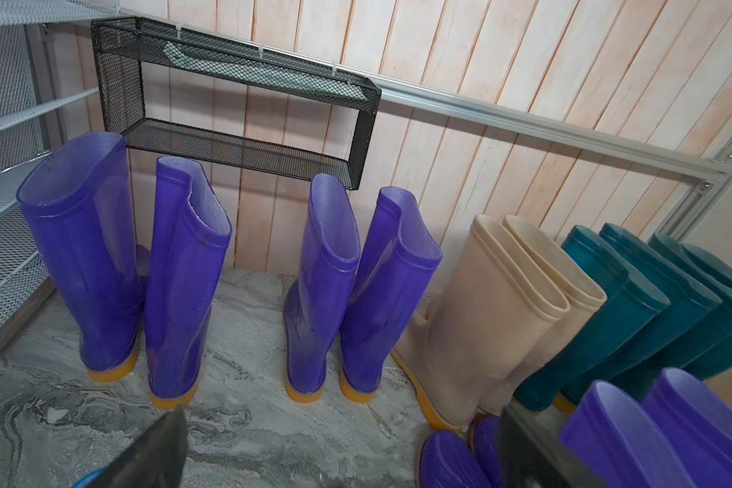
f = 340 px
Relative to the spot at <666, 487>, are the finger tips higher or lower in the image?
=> higher
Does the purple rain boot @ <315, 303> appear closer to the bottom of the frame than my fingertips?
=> no
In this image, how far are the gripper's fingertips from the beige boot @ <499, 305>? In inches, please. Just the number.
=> 13.1
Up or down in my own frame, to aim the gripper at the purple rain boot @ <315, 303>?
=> down
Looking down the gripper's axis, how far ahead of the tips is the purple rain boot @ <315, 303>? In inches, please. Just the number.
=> 9.1
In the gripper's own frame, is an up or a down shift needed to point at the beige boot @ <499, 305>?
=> down
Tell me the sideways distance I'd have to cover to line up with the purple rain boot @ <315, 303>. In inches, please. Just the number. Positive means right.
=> -1.1
